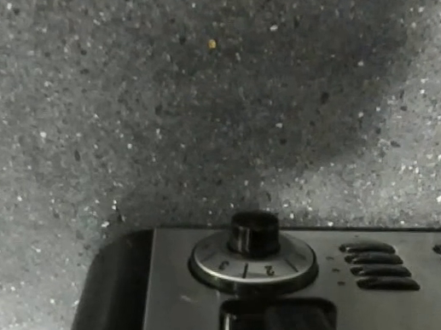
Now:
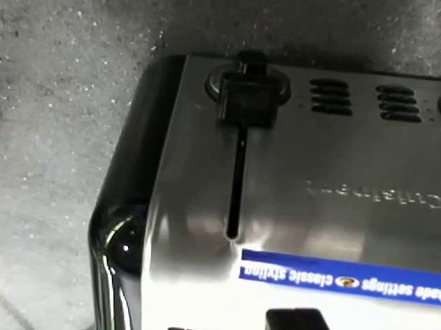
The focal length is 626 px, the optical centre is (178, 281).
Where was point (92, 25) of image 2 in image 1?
[16, 200]
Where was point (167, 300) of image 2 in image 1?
out of view
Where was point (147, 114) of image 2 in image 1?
[106, 316]
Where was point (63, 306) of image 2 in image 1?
out of view
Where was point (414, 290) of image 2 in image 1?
out of view
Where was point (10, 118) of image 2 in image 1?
out of view
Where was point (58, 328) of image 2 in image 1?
out of view
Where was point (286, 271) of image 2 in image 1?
out of view
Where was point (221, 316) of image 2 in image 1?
out of view
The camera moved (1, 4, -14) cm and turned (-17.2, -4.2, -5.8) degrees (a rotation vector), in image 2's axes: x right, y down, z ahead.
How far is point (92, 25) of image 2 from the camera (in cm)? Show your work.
Match in image 1: (16, 200)
Lens distortion: small
With the camera's turn undone = (16, 200) rotated by (17.2, 4.2, 5.8) degrees = (71, -17)
Parallax in y = -17 - 25 = -42 px
Pixels from centre = -17 - 281 = -298 px
Depth = (focal length * move down - pixels from centre * move ahead) / parallax = (626 * 4 - (-298) * (-14)) / (-42) = (2504 - 4172) / (-42) = -1668 / (-42) = 39.7 cm
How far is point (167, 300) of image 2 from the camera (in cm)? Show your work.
Match in image 1: out of view, so can't triangulate
Depth by eye ≈ 31.2 cm
